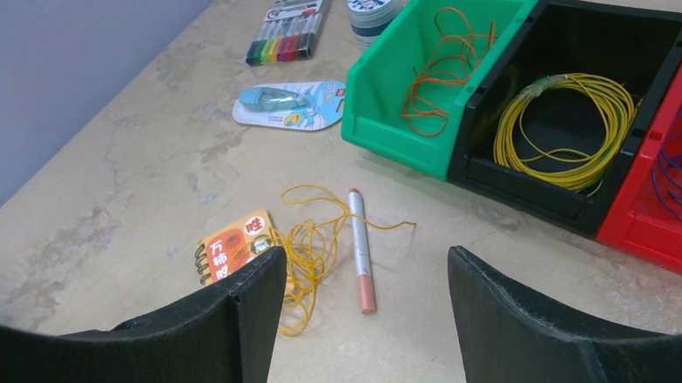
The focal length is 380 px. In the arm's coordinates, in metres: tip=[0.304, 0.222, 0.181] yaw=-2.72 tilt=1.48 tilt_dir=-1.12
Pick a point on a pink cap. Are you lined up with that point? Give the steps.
Pink cap: pixel (367, 295)
Where the gripper would land if lowered vertically: (430, 352)
Offset right in the picture ≈ -0.047 m
Offset up in the picture ≈ 0.046 m
Picture right, in the arm's axes = (cos(yaw), sin(yaw)) = (cos(-2.72), sin(-2.72)) = (-0.912, -0.409)
Picture up, in the arm's axes = (-sin(yaw), cos(yaw)) = (0.409, -0.912)
Move = offset right × picture right + offset up × picture up = -0.047 × (-0.912, -0.409) + 0.046 × (0.409, -0.912) = (0.062, -0.023) m
Target = tip + move = (0.304, 0.222) + (0.062, -0.023) = (0.366, 0.199) m
Length of the move = √(0.062² + (-0.023)²) = 0.066 m
Lined up (within 0.02 m)? 0.066 ≥ 0.02, so no
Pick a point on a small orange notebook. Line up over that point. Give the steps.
Small orange notebook: pixel (226, 251)
Where the gripper would land if lowered vertically: (430, 352)
Offset right in the picture ≈ -0.190 m
Offset up in the picture ≈ 0.104 m
Picture right, in the arm's axes = (cos(yaw), sin(yaw)) = (cos(-2.72), sin(-2.72)) = (-0.912, -0.409)
Picture up, in the arm's axes = (-sin(yaw), cos(yaw)) = (0.409, -0.912)
Move = offset right × picture right + offset up × picture up = -0.190 × (-0.912, -0.409) + 0.104 × (0.409, -0.912) = (0.216, -0.017) m
Target = tip + move = (0.304, 0.222) + (0.216, -0.017) = (0.520, 0.205) m
Length of the move = √(0.216² + (-0.017)²) = 0.217 m
Already lined up (within 0.02 m)? 0.217 ≥ 0.02, so no
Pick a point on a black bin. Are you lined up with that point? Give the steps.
Black bin: pixel (617, 43)
Where the gripper would land if lowered vertically: (430, 352)
Offset right in the picture ≈ 0.190 m
Offset up in the picture ≈ 0.226 m
Picture right, in the arm's axes = (cos(yaw), sin(yaw)) = (cos(-2.72), sin(-2.72)) = (-0.912, -0.409)
Picture up, in the arm's axes = (-sin(yaw), cos(yaw)) = (0.409, -0.912)
Move = offset right × picture right + offset up × picture up = 0.190 × (-0.912, -0.409) + 0.226 × (0.409, -0.912) = (-0.081, -0.284) m
Target = tip + move = (0.304, 0.222) + (-0.081, -0.284) = (0.223, -0.062) m
Length of the move = √((-0.081)² + (-0.284)²) = 0.295 m
Lined up (within 0.02 m)? 0.295 ≥ 0.02, so no
